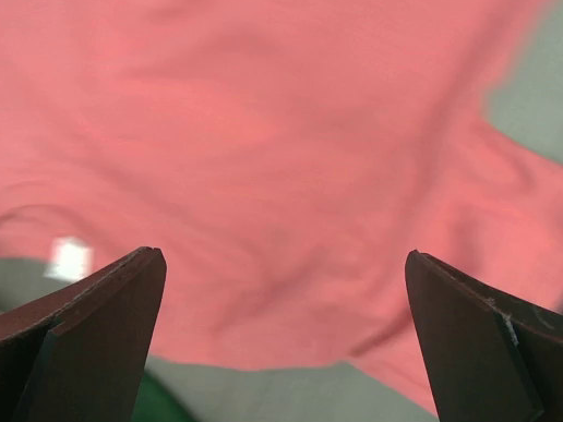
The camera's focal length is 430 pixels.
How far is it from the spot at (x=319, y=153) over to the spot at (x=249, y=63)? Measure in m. About 0.080 m
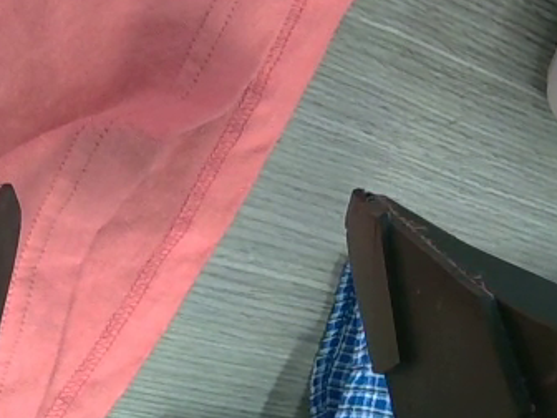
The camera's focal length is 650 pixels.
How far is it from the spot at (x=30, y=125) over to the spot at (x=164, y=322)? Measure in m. About 0.079 m
